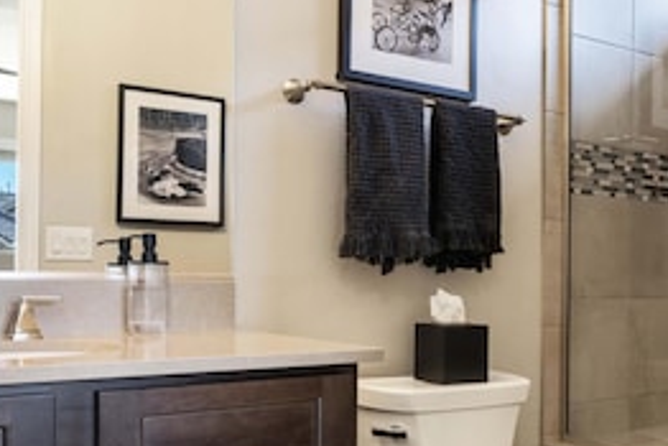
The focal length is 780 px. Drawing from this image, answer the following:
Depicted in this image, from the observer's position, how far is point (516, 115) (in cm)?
218

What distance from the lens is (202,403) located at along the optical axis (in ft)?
3.51

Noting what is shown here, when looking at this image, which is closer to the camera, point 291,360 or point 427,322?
point 291,360

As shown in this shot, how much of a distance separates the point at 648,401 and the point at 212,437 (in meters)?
1.54

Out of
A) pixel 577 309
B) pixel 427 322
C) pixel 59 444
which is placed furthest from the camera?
pixel 577 309

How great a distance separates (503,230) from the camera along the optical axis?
2133 millimetres

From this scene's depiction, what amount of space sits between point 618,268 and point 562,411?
17.6 inches

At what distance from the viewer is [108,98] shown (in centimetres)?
163

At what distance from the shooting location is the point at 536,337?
216cm

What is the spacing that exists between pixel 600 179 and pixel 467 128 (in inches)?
20.3

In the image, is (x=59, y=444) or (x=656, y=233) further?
(x=656, y=233)

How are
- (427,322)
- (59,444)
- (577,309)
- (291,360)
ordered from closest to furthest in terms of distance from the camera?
(59,444) → (291,360) → (427,322) → (577,309)

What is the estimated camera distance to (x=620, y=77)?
230 centimetres

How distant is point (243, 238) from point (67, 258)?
377 mm

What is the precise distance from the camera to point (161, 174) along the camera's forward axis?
1654 millimetres

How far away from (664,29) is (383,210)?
1120 mm

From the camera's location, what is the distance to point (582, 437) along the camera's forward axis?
6.93ft

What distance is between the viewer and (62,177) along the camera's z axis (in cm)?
157

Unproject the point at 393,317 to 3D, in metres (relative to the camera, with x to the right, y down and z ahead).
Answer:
(0.15, 0.24, 1.92)

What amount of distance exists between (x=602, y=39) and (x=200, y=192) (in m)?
1.30

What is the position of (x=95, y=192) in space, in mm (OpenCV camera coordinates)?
(-478, -54, 1594)

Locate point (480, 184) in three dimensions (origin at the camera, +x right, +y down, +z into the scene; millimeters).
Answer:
(372, -88, 1990)
